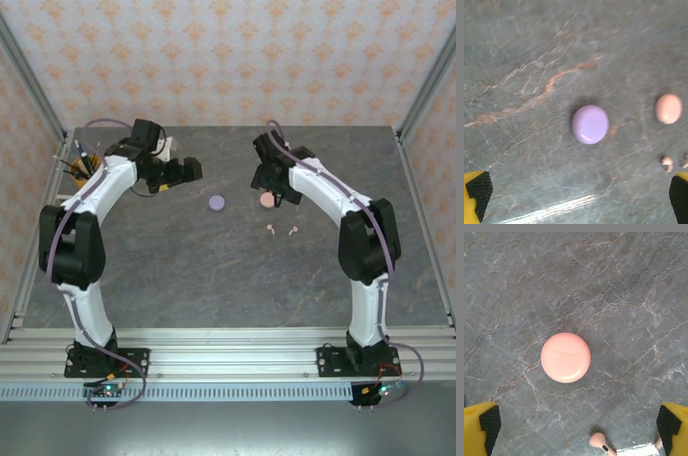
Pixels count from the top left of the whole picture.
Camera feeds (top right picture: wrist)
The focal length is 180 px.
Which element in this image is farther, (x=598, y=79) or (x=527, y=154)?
(x=598, y=79)

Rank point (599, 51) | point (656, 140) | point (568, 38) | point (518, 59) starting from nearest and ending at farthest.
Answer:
point (518, 59) < point (568, 38) < point (599, 51) < point (656, 140)

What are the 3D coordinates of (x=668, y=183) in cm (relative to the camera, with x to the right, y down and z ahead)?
(16.9, 13.1, 33.0)

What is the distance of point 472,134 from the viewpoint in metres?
0.184

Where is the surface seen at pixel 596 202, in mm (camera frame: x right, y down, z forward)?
(29, 128, 258)

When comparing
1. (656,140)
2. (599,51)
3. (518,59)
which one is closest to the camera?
(518,59)

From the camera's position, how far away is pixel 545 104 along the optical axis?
217 mm

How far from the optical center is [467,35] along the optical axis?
17.8cm

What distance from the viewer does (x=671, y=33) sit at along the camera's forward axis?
1.036 feet

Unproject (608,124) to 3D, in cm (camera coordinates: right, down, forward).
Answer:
(4.6, 1.7, 26.1)

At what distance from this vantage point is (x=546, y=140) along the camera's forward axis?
0.220 meters

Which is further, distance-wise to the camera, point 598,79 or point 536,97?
point 598,79

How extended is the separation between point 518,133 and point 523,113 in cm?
2.3

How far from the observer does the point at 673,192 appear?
0.285ft

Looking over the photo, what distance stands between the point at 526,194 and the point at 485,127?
0.090 m

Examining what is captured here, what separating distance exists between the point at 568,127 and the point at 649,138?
15.3 centimetres

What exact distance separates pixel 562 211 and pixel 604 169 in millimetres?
80

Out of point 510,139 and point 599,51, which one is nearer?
point 510,139

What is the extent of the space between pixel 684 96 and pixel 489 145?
33.5cm

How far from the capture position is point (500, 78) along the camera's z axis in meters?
0.193

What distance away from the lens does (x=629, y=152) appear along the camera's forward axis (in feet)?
0.929

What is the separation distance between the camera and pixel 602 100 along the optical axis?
25.5 cm

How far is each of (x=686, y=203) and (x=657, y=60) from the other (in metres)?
0.272
